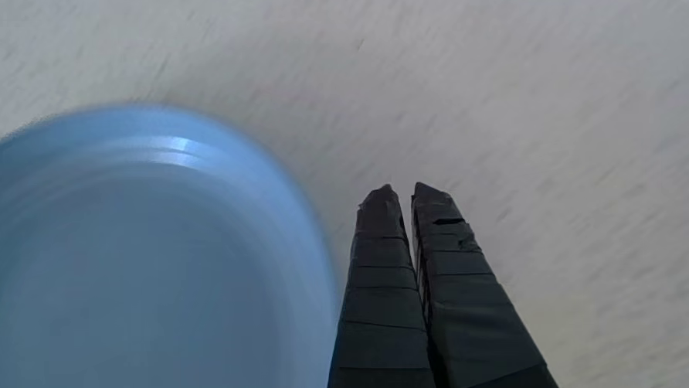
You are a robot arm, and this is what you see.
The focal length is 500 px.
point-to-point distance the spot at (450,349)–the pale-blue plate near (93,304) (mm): 181
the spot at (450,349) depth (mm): 78
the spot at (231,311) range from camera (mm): 197
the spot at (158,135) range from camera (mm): 224
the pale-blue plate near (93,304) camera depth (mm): 211
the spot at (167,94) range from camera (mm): 249
